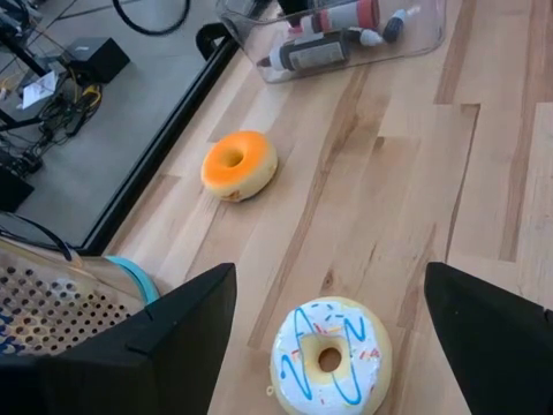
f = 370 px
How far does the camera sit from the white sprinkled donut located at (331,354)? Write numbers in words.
twenty-five centimetres
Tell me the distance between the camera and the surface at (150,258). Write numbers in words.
forty centimetres
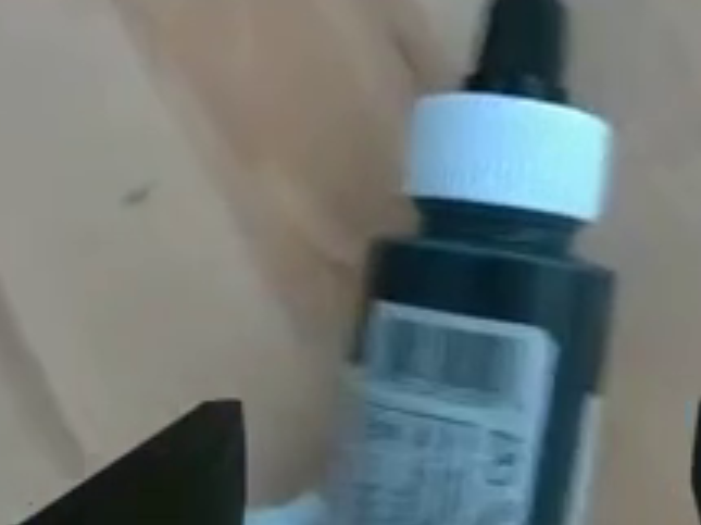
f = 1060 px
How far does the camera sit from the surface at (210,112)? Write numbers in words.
eighteen centimetres
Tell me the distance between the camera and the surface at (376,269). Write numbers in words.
fourteen centimetres
